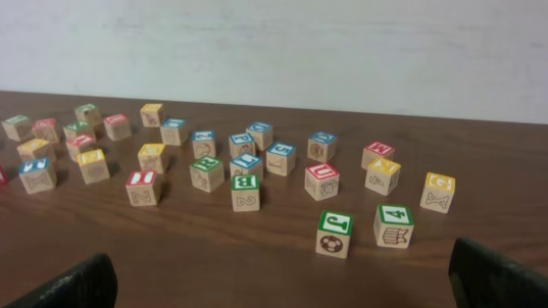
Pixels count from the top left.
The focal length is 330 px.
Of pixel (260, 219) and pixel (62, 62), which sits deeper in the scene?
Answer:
Pixel (62, 62)
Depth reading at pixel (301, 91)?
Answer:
61 cm
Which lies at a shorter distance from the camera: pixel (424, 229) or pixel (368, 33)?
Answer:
Pixel (424, 229)
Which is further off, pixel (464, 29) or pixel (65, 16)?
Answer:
Pixel (65, 16)
